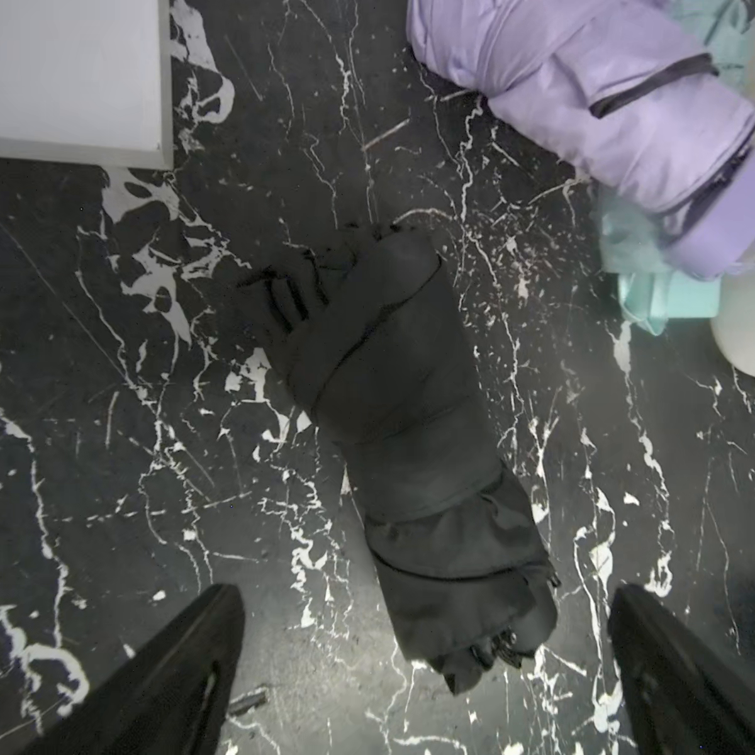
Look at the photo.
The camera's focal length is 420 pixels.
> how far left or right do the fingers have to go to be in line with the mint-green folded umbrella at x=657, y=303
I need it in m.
right 0.113 m
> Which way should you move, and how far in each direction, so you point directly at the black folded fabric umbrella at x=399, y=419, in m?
left 0.010 m, then up 0.009 m
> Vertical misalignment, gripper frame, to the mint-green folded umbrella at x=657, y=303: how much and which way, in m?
up 0.021 m
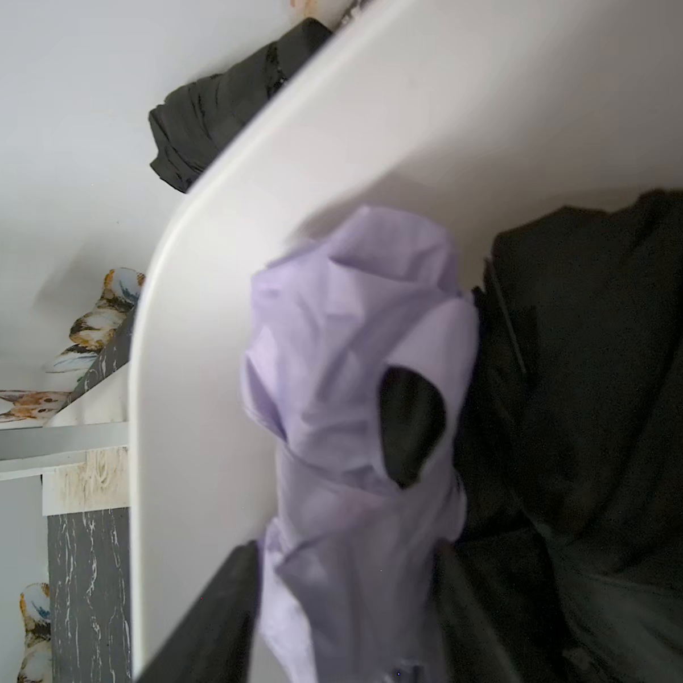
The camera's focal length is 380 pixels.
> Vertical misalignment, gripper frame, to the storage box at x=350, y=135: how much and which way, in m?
up 0.089 m
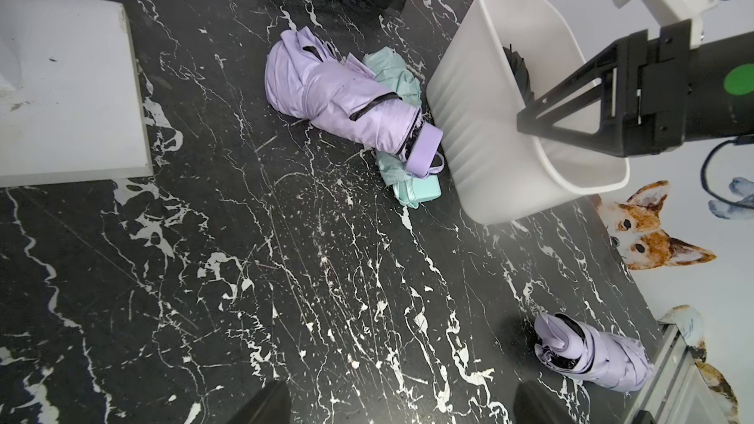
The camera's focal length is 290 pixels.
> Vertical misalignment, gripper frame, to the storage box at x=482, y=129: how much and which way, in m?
up 0.042 m
